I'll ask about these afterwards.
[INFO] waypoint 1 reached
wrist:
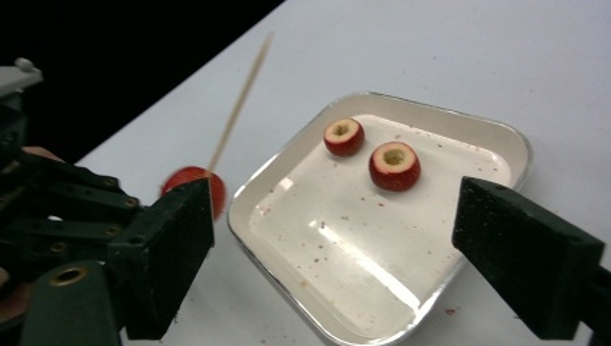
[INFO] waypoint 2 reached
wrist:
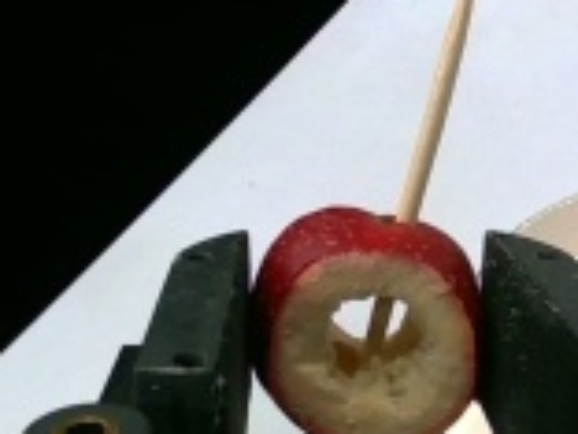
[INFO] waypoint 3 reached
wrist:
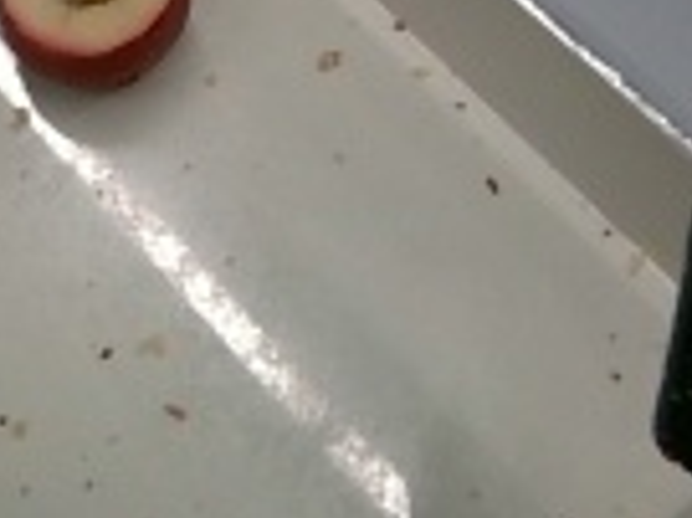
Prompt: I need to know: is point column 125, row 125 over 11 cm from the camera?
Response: Yes.

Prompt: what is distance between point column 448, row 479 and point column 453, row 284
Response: 2.7 cm.

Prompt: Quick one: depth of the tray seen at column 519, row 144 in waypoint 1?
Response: 16.7 cm.

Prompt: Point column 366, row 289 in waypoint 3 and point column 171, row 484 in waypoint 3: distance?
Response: 4.0 cm.

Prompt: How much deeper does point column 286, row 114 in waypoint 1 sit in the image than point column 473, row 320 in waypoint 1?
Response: 17.5 cm.

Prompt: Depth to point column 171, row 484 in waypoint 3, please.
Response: 15.7 cm.

